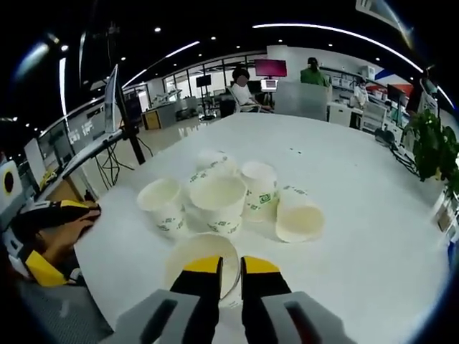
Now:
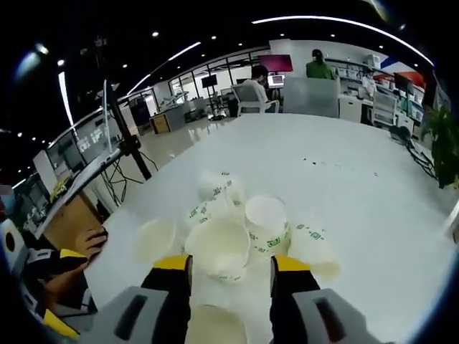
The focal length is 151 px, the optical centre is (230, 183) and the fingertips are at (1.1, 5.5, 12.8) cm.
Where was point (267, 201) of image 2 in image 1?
[261, 165]
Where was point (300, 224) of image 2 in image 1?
[287, 186]
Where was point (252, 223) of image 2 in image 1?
[248, 177]
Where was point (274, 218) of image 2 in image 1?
[267, 175]
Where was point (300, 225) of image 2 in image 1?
[287, 186]
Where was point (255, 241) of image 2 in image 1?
[249, 196]
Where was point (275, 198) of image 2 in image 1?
[268, 165]
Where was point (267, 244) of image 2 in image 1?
[259, 200]
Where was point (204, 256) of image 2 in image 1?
[207, 202]
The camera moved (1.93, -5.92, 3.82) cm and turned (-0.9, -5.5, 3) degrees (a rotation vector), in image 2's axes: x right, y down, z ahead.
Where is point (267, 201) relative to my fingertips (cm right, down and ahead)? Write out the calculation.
Same point in image 1: (261, 165)
Lens distortion: small
Corrected for the turn = (261, 165) rotated by (0.9, 5.5, -3) degrees = (275, 160)
Disparity in y = 160 - 201 = -41 px
Pixels from centre = 160 - 183 = -23 px
Depth = (focal length * move down - pixels from centre * move ahead) / disparity = (151 * (-5.92) - (-23) * 3.82) / (-41) = (-893.92 - (-87.86)) / (-41) = -806.06 / (-41) = 19.7 cm
Right of the camera = (x - centre x) * depth / focal length = (267 - 230) * 19.7 / 151 = 4.8 cm
Down from the camera = (y - centre y) * depth / focal length = (201 - 183) * 19.7 / 151 = 2.3 cm
From the fingertips = (right, down, depth) - fingertips = (4.8, 2.3, 19.7) - (1.1, 5.5, 12.8) = (3.7, -3.2, 6.9) cm
Between the fingers? no
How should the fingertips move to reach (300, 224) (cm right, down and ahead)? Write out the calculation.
Same point in image 1: (287, 186)
Lens distortion: too large to triangulate
Estimated depth ≈ 18.2 cm
Right of the camera ≈ 9.5 cm
Down from the camera ≈ 5.5 cm
From the fingertips = (right, down, depth) - fingertips = (9.5, 5.5, 18.2) - (1.1, 5.5, 12.8) = (8.4, 0.0, 5.4) cm
Between the fingers? no
